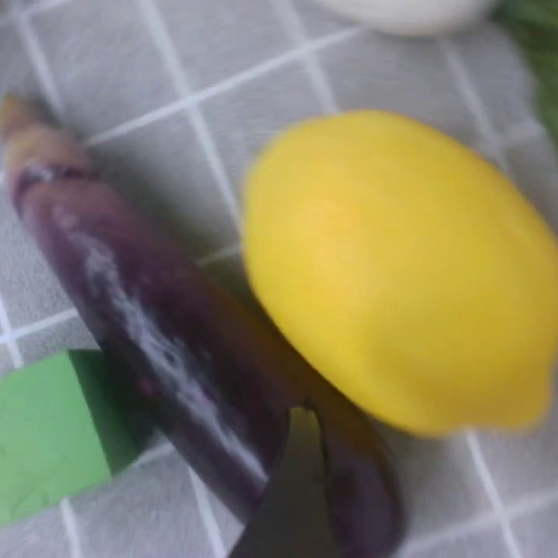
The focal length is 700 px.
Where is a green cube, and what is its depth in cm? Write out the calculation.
Pixel: (41, 428)
Edge pixels: (17, 370), (66, 496)
Apparent size = sqrt((66 - 17)^2 + (496 - 370)^2) = 135 px
Physical size: about 3.4 cm
Depth = focal length * physical size / apparent size = 700 * 3.4 / 135 = 17.6 cm
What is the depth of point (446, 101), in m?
0.214
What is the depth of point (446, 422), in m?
0.164
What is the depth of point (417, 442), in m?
0.204
